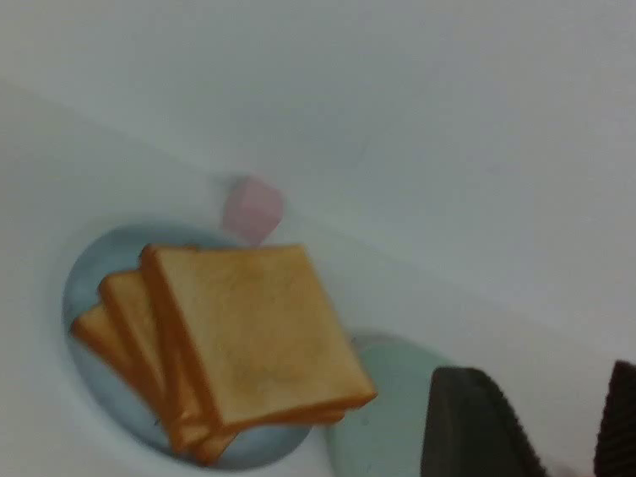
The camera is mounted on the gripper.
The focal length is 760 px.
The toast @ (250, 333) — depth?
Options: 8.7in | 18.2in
18.2in
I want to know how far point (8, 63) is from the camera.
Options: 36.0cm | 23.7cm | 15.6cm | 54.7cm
54.7cm
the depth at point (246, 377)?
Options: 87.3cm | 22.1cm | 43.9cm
43.9cm
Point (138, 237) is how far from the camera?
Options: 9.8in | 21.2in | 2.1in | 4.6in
21.2in
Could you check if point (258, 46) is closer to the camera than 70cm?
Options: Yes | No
Yes
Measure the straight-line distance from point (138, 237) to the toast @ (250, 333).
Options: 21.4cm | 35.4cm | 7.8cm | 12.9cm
12.9cm
